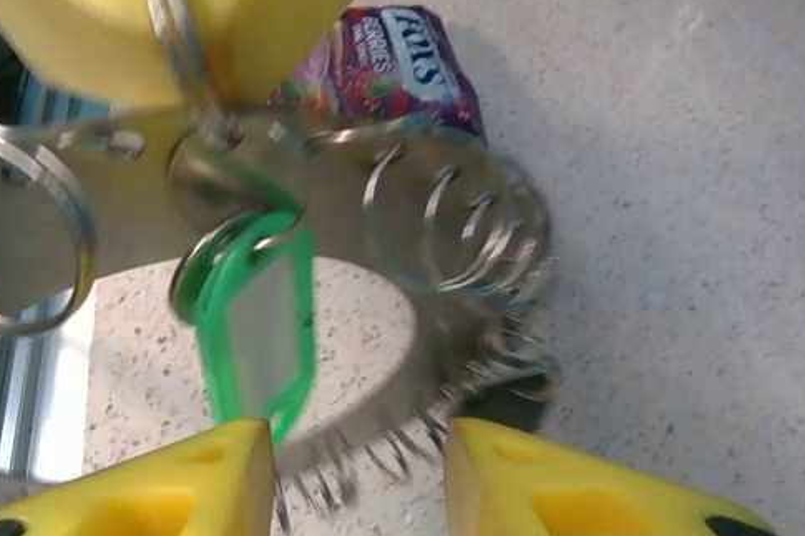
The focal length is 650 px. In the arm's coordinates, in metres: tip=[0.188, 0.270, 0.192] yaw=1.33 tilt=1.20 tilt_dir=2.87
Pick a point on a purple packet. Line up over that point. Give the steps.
Purple packet: at (385, 63)
Where the gripper would land: below the image
Gap right in the image ≈ 0.033 m
Gap up in the image ≈ 0.299 m
Image right, in the arm's axes = (cos(yaw), sin(yaw)) = (cos(1.33), sin(1.33)) = (0.238, 0.971)
Image up, in the arm's axes = (-sin(yaw), cos(yaw)) = (-0.971, 0.238)
Move = gap right · image right + gap up · image up = 0.033 · (0.238, 0.971) + 0.299 · (-0.971, 0.238) = (-0.282, 0.103) m
Target = tip + move = (0.188, 0.270) + (-0.282, 0.103) = (-0.094, 0.373) m
Distance to move = √((-0.282)² + 0.103²) = 0.300 m
Lined up before the move (within 0.02 m)? 0.300 ≥ 0.02, so no
